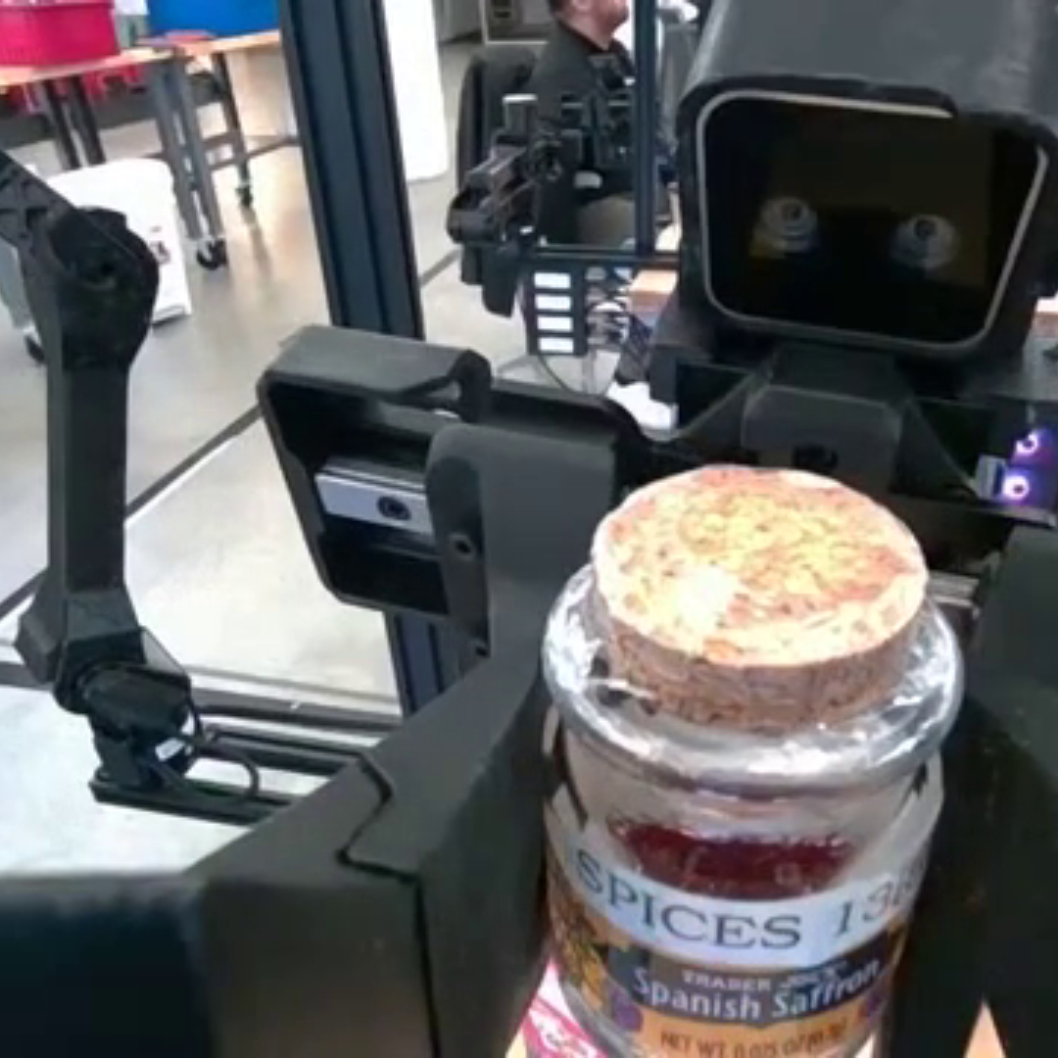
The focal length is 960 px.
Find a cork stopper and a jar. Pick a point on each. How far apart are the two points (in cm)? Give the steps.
Cork stopper: at (762, 574), depth ≈ 8.4 cm
Jar: at (736, 839), depth ≈ 8.0 cm
Gap in the image plane ≈ 2.2 cm
Depth gap = 8.4 - 8.0 = 0.4 cm
Straight-line distance = sqrt(gap in the image plane^2 + depth gap^2) = sqrt(2.2^2 + 0.4^2) = 2.2 cm
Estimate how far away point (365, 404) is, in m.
0.17
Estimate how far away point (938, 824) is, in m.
0.09
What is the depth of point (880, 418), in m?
0.14
